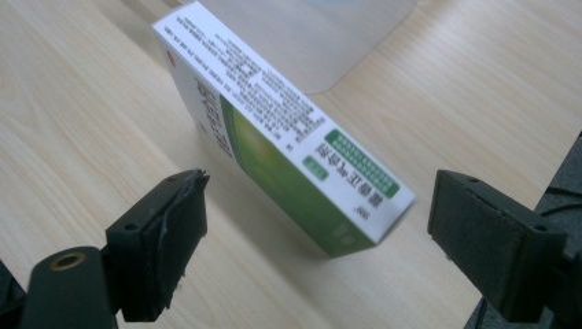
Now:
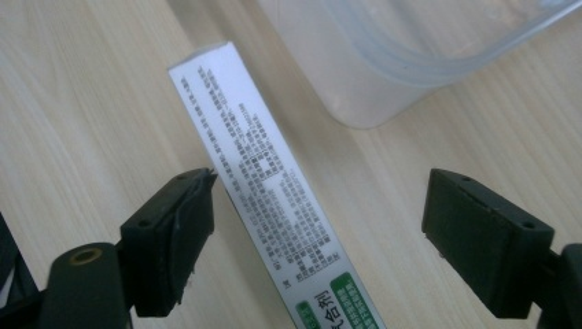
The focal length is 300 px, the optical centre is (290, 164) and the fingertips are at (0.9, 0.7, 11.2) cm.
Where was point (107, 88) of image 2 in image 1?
[86, 112]
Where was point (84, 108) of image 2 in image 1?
[66, 133]
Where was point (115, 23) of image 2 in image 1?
[84, 62]
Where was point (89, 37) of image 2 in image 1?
[62, 76]
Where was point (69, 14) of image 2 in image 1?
[40, 62]
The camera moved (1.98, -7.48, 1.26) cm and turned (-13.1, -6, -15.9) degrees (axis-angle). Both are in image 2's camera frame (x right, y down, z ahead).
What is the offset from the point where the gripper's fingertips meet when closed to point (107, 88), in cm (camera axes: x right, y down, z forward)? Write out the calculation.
Match in image 1: (86, 112)
Lens distortion: small
Corrected for the turn = (86, 112) rotated by (13.1, 6, 15.9) degrees = (145, -9)
Shift in y = -9 - 88 = -97 px
Pixels from centre = -9 - 164 = -173 px
Depth = (focal length * move down - pixels from centre * move ahead) / shift = (300 * (-7.48) - (-173) * 1.26) / (-97) = (-2244 - (-217.98)) / (-97) = -2026.02 / (-97) = 20.9 cm
Right of the camera = (x - centre x) * depth / focal length = (107 - 290) * 20.9 / 300 = -12.7 cm
Down from the camera = (y - centre y) * depth / focal length = (88 - 164) * 20.9 / 300 = -5.3 cm
From the fingertips = (right, down, depth) - fingertips = (-12.7, -5.3, 20.9) - (0.9, 0.7, 11.2) = (-13.6, -6.0, 9.7) cm
If I closed now, would that point be between the fingertips? no
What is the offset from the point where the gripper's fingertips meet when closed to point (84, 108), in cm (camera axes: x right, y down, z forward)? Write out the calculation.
Match in image 1: (66, 133)
Lens distortion: small
Corrected for the turn = (66, 133) rotated by (13.1, 6, 15.9) degrees = (123, 8)
Shift in y = 8 - 108 = -100 px
Pixels from centre = 8 - 164 = -156 px
Depth = (focal length * move down - pixels from centre * move ahead) / shift = (300 * (-7.48) - (-156) * 1.26) / (-100) = (-2244 - (-196.56)) / (-100) = -2047.44 / (-100) = 20.5 cm
Right of the camera ~ -14.3 cm
Down from the camera ~ -3.8 cm
From the fingertips = (right, down, depth) - fingertips = (-14.3, -3.8, 20.5) - (0.9, 0.7, 11.2) = (-15.2, -4.5, 9.3) cm
If I closed now, would that point be between the fingertips? no
